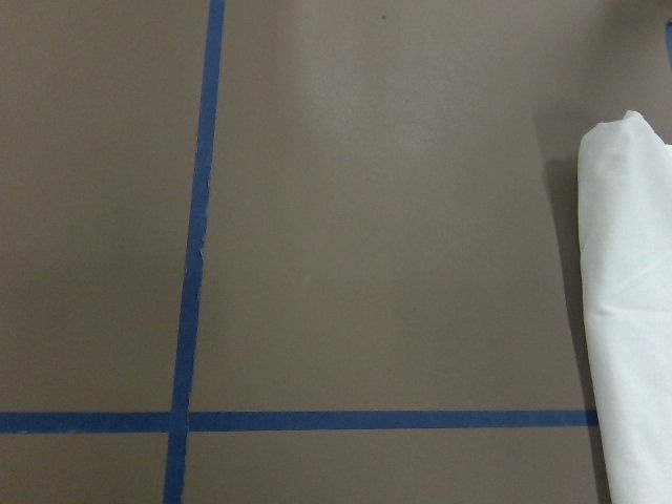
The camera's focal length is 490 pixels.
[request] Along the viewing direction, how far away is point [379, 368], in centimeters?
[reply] Depth: 28.6 cm.
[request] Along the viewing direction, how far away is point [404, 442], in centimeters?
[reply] Depth: 27.8 cm.
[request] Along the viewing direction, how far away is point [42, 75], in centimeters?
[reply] Depth: 28.1 cm.
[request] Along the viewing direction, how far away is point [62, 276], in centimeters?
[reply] Depth: 25.5 cm.
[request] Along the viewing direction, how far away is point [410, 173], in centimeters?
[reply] Depth: 32.8 cm.
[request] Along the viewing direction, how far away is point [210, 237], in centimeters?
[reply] Depth: 28.1 cm.
